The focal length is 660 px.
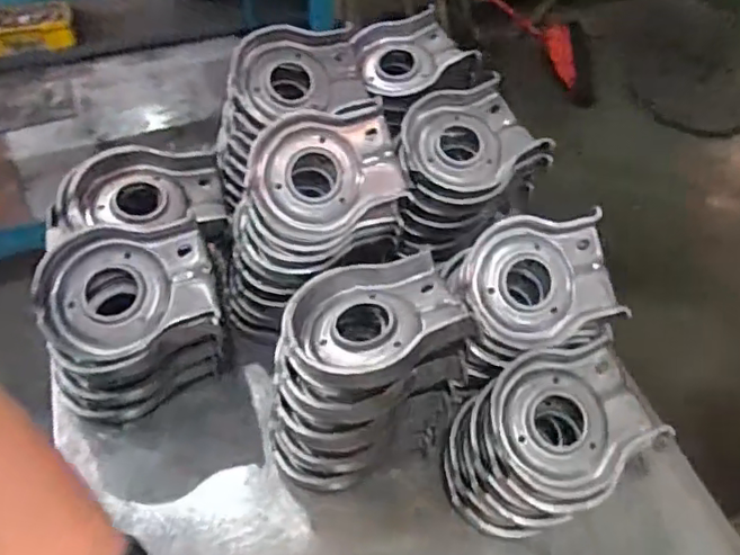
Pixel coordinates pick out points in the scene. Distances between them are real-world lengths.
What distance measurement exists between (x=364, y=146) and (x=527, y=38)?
1.908 m

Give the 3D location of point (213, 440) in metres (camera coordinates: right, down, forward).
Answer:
(-0.131, 0.136, 0.579)

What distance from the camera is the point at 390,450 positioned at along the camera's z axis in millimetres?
572

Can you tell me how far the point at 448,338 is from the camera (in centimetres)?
45.6

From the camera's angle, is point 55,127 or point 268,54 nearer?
point 268,54

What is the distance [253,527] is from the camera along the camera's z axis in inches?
21.25

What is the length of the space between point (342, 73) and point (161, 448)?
1.227 feet

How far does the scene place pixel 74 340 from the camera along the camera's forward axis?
0.513 m

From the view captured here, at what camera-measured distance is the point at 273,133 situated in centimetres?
54.4

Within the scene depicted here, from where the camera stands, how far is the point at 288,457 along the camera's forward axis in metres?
0.539

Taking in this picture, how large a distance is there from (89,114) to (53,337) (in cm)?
144.1

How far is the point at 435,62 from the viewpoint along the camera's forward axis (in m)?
0.662

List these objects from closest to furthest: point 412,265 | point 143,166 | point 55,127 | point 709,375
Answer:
1. point 412,265
2. point 143,166
3. point 709,375
4. point 55,127

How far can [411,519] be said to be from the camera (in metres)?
0.553

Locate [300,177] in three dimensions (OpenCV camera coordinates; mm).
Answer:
(-60, -87, 566)

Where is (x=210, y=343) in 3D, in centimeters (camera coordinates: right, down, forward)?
(-13.2, 5.4, 56.3)

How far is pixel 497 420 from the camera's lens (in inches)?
19.23

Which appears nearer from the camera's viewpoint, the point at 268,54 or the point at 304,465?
the point at 304,465

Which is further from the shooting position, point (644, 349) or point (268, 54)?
point (644, 349)

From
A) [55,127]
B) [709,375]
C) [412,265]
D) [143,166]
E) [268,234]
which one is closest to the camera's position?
[412,265]

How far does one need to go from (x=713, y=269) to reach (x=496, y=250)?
1266mm

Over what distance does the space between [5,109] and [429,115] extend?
155.3 centimetres

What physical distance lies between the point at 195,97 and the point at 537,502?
5.187 ft
